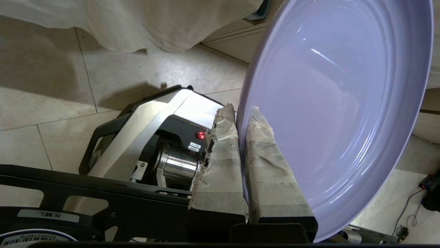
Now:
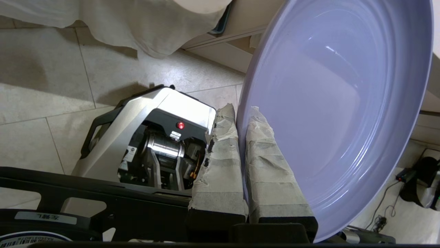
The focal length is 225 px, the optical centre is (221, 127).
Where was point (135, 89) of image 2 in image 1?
[144, 91]
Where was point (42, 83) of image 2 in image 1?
[32, 82]
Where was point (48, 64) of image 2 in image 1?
[40, 60]
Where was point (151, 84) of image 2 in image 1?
[163, 85]
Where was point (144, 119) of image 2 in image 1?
[157, 127]
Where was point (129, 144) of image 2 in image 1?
[139, 158]
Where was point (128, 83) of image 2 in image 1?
[135, 83]
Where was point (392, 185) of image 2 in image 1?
[415, 193]
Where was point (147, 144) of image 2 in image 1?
[161, 158]
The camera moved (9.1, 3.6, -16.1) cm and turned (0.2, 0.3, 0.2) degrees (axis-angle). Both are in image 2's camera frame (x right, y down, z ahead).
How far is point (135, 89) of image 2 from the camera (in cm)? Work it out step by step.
In image 1: (144, 91)
Lens distortion: small
Corrected for the turn = (144, 91) rotated by (-0.2, -0.3, -0.2) degrees = (143, 92)
Shift in x = 143 - 135 = 8 px, too small to triangulate
Estimated depth ≈ 101.4 cm
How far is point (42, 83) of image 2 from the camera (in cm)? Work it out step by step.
In image 1: (32, 82)
Lens distortion: small
Corrected for the turn = (32, 82) rotated by (-0.2, -0.3, -0.2) degrees = (30, 83)
Shift in x = 30 - 42 = -12 px
Pixels from centre = 30 - 221 = -191 px
Depth = (focal length * move right - pixels from centre * move ahead) / shift = (225 * 9.1 - (-191) * (-16.1)) / (-12) = (2047.5 - 3075.1) / (-12) = -1027.6 / (-12) = 85.6 cm
